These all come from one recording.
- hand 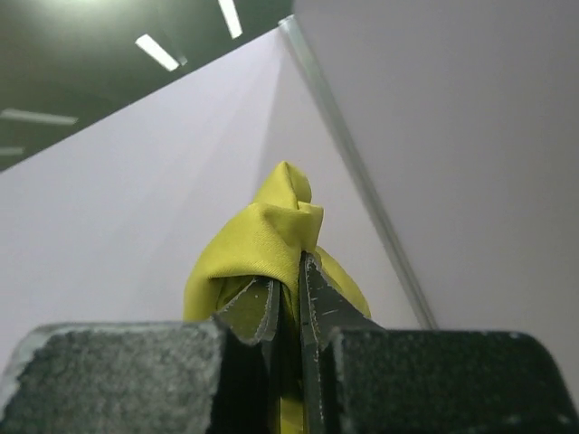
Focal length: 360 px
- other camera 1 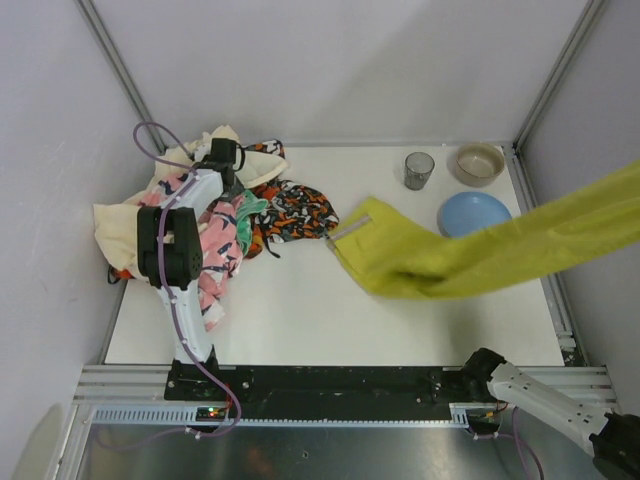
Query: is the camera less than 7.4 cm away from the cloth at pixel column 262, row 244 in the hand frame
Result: no
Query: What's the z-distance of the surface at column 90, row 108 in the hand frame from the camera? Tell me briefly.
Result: Somewhere near 252.9 cm.
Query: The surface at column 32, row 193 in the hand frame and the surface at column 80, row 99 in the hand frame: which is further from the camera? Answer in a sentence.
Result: The surface at column 80, row 99 in the hand frame is further.
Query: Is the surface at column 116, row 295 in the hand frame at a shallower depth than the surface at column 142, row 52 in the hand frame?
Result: yes
